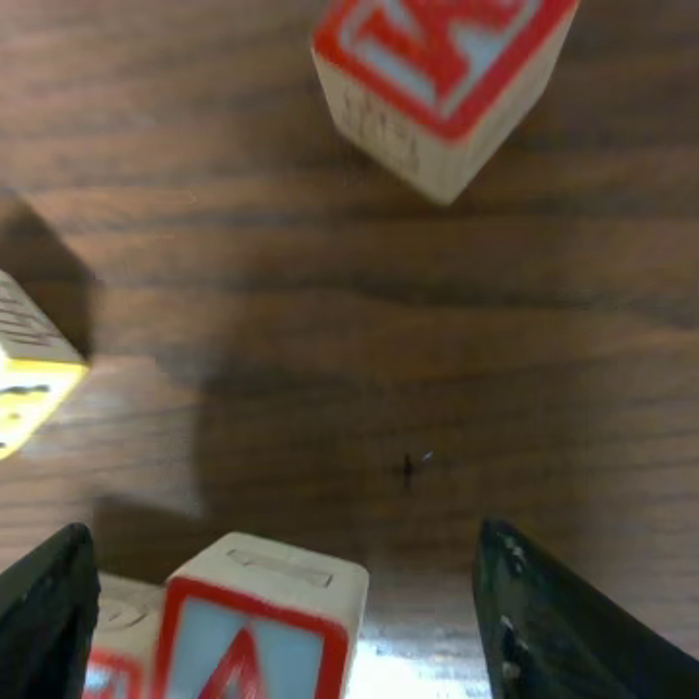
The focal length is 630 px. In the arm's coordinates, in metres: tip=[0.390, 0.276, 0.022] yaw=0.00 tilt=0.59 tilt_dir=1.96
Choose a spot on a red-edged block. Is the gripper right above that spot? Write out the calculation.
Red-edged block: at (265, 604)
Spot straight below the gripper: (281, 568)
Error right in the image ≈ -0.001 m
Error up in the image ≈ -0.004 m
Image right, in the arm's axes = (cos(yaw), sin(yaw)) = (cos(0.00), sin(0.00)) = (1.000, 0.000)
Image up, in the arm's axes = (-sin(yaw), cos(yaw)) = (0.000, 1.000)
Move = error right × image right + error up × image up = -0.001 × (1.000, 0.000) + (-0.004) × (0.000, 1.000) = (-0.001, -0.004) m
Target = tip + move = (0.390, 0.276) + (-0.001, -0.004) = (0.389, 0.272) m
Distance to move = √((-0.001)² + (-0.004)²) = 0.004 m
Lined up (within 0.02 m)? 0.004 < 0.02, so yes
